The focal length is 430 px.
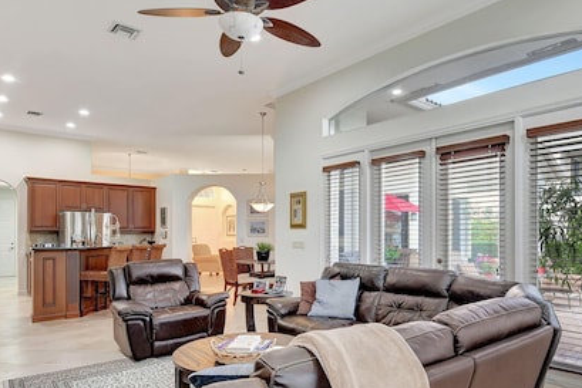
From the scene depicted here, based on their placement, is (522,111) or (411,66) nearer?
(522,111)

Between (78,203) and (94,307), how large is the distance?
3.08 meters

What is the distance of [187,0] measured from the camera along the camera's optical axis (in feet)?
13.2

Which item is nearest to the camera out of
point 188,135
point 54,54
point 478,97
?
point 478,97

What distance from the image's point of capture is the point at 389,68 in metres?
4.80

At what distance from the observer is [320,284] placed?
167 inches

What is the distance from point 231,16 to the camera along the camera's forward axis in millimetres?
2629

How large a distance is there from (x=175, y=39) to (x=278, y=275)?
3.20m

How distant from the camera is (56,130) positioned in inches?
352

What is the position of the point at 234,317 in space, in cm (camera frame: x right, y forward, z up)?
(-81, 634, -182)

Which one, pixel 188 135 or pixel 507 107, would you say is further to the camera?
pixel 188 135

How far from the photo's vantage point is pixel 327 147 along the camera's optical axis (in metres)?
5.60

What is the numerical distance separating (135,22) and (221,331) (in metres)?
3.25

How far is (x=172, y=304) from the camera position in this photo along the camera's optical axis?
4.82 m

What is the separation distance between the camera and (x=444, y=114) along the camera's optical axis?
4230mm

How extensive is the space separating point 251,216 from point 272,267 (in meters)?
2.97

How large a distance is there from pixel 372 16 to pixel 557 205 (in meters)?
2.41

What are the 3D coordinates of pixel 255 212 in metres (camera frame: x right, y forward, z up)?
(-0.91, 11.67, -0.52)

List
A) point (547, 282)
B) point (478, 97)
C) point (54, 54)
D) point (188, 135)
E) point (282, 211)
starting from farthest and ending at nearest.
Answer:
point (188, 135)
point (282, 211)
point (54, 54)
point (478, 97)
point (547, 282)

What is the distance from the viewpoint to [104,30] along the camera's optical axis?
4.64 meters

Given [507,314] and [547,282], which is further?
[547,282]

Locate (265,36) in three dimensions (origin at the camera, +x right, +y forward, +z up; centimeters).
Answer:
(-25, 470, 164)

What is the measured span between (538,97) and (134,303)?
13.5 feet
